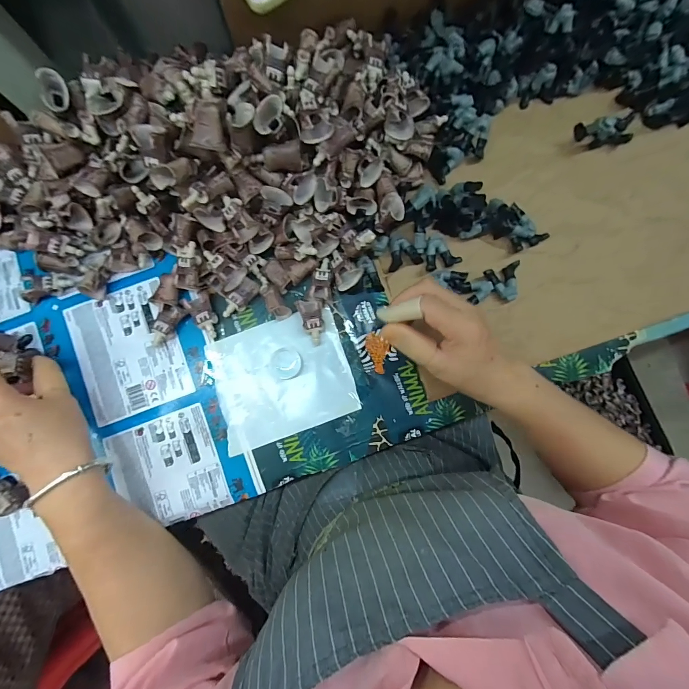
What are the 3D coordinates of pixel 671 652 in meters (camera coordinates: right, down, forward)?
(0.142, 0.134, 0.147)

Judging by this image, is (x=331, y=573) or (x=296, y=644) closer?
(x=296, y=644)

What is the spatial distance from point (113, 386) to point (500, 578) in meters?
0.39

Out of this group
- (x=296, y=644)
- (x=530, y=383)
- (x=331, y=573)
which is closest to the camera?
(x=296, y=644)

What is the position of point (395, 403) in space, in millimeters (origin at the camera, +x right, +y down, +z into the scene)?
(54, 63, 359)

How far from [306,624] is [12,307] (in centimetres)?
42.9

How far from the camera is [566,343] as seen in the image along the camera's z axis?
0.36 m

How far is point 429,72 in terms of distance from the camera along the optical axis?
0.37m

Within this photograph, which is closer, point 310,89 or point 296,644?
point 296,644

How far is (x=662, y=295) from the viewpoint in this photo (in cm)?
37.3

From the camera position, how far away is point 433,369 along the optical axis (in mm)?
290

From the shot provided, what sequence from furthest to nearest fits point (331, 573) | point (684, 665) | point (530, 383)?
1. point (530, 383)
2. point (331, 573)
3. point (684, 665)

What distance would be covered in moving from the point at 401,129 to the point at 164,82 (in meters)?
0.22

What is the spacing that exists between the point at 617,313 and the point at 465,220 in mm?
197

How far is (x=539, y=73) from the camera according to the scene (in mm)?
369

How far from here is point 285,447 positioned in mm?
357

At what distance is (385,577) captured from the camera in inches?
9.18

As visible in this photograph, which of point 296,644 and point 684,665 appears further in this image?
point 296,644

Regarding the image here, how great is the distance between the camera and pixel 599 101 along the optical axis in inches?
15.51

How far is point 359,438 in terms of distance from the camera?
353mm

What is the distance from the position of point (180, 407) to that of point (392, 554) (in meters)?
0.25

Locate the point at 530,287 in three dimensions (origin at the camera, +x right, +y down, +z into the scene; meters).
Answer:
(0.201, -0.062, 0.366)

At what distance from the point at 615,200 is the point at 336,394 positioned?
386 millimetres
